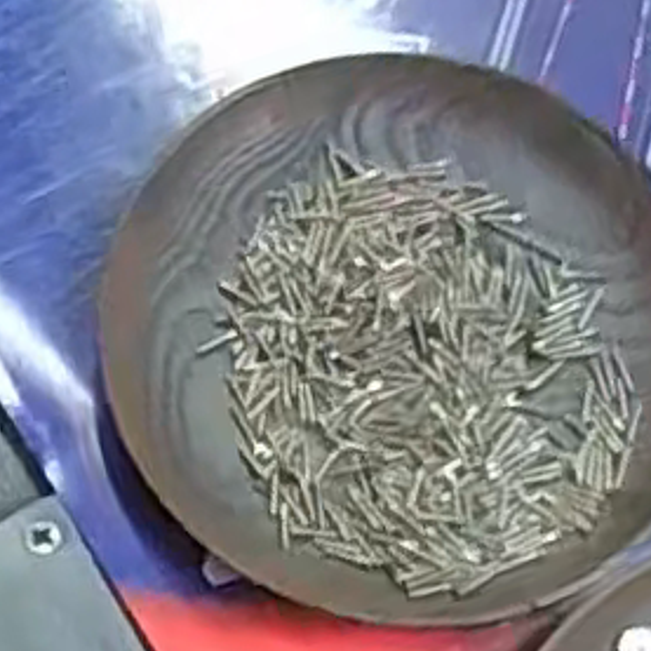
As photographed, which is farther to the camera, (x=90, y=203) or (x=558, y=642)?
(x=90, y=203)

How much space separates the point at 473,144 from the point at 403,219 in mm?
24

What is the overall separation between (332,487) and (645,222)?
3.38 inches

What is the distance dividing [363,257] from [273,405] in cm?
3.6

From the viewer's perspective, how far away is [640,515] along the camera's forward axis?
25.9cm

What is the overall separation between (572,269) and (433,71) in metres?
0.051

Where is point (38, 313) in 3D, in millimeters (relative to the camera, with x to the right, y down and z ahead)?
(-59, -3, 280)

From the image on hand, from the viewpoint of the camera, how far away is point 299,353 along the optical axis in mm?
275

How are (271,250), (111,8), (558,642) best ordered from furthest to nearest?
(111,8)
(271,250)
(558,642)

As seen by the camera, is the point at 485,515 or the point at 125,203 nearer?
the point at 485,515

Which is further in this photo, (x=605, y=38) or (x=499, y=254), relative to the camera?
(x=605, y=38)

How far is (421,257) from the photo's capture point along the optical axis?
0.283 metres

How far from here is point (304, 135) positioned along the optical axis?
0.292m

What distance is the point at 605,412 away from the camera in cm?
27.2

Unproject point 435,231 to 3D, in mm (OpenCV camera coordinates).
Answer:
(22, -19, 286)

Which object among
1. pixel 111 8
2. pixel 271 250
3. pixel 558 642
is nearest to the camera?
pixel 558 642

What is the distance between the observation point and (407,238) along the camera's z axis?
28.4 cm

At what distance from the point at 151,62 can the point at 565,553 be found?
5.56 inches

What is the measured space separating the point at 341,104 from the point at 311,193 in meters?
0.022

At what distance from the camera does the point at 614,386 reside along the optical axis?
10.83 inches

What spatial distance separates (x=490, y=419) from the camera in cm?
26.9

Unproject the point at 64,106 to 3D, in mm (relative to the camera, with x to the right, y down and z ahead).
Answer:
(-58, -48, 304)

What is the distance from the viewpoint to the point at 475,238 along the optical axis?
28.7cm
